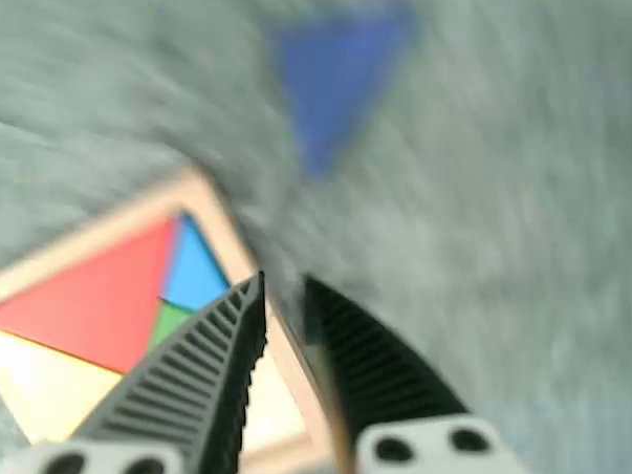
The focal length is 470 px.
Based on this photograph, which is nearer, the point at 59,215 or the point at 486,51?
the point at 486,51

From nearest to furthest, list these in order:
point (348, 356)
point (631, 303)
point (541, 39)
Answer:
point (348, 356), point (541, 39), point (631, 303)

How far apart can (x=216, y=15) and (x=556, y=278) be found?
0.507ft

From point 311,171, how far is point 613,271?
0.12 m

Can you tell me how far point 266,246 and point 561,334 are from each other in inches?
4.62

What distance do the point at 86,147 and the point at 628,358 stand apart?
0.22 m

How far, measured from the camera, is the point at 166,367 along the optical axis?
0.299 feet

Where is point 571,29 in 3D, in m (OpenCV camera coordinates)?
(0.084, -0.068, 0.156)

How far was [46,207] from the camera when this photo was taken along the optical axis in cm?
18.6

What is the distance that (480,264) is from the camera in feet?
0.58

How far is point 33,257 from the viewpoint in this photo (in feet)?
0.60

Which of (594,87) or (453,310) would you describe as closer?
(594,87)

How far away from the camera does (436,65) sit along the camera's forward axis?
0.534 ft

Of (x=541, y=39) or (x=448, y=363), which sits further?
(x=448, y=363)

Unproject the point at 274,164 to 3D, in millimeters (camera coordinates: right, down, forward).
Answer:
(-16, -27, 175)

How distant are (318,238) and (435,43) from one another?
0.08 meters

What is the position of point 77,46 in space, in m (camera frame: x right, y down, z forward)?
(-0.086, -0.068, 0.169)

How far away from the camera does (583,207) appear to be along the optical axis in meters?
0.17

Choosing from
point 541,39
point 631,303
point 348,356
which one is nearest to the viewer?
point 348,356

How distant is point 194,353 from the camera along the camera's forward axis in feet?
0.31

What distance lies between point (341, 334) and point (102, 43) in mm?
136

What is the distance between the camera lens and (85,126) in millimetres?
177

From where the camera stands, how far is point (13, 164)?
18.3 centimetres
